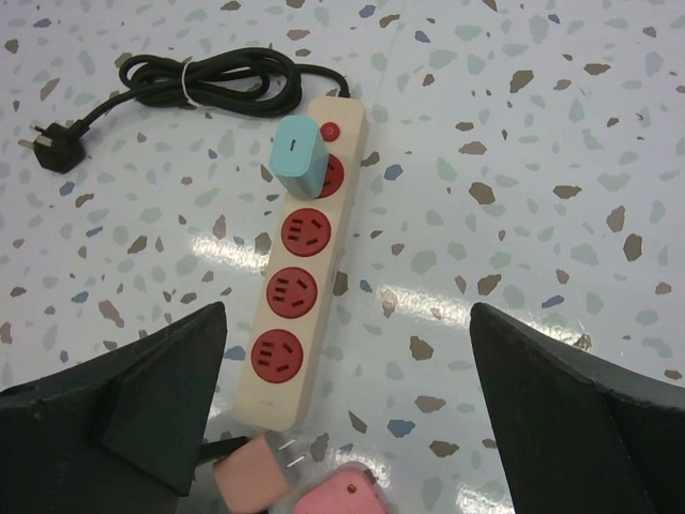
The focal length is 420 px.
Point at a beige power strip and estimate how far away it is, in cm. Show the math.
Pixel: (279, 369)
Opposite edges: (265, 427), (342, 98)
Size in the image = √((342 - 265)² + (427 - 98)²) = 338 px
Actual size ≈ 24.7 cm
Distance from the camera = focal length · actual size / size in the image = 420 · 24.7 / 338 = 30.7 cm
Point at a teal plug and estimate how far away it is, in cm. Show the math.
Pixel: (298, 161)
Opposite edges: (291, 193), (308, 117)
Size in the image = √((308 - 291)² + (193 - 117)²) = 78 px
Actual size ≈ 5.3 cm
Distance from the camera = focal length · actual size / size in the image = 420 · 5.3 / 78 = 28.5 cm
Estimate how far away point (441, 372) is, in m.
0.302
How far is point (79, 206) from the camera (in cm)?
37.4
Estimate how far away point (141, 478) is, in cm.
9.2
